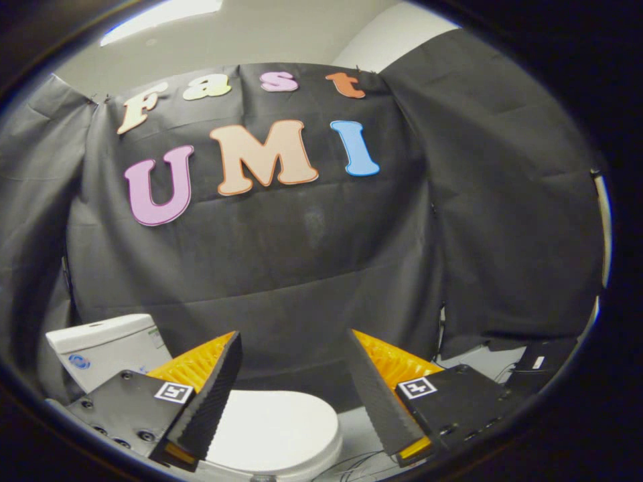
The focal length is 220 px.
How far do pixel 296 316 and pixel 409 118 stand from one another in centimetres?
117.8

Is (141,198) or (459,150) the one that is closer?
(141,198)

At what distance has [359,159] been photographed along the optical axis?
2.517 feet

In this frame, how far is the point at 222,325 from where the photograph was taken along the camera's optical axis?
58.9 centimetres

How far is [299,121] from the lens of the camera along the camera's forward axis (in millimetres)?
707

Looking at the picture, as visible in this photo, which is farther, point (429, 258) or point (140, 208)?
point (429, 258)

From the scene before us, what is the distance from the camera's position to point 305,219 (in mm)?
692

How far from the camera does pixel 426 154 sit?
888mm

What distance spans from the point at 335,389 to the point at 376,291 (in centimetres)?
48.4

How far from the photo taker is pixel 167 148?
56.4cm

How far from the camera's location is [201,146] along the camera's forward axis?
0.60m

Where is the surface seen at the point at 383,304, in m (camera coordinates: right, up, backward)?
(0.234, -0.266, -0.758)

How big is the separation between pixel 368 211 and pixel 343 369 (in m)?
0.68

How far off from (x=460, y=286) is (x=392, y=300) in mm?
360

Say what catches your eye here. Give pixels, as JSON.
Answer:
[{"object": "square black-and-white marker tag", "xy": [174, 392]}]

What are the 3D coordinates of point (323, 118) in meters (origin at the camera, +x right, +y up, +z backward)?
(0.022, 0.558, -0.743)

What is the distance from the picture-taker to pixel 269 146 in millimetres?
660
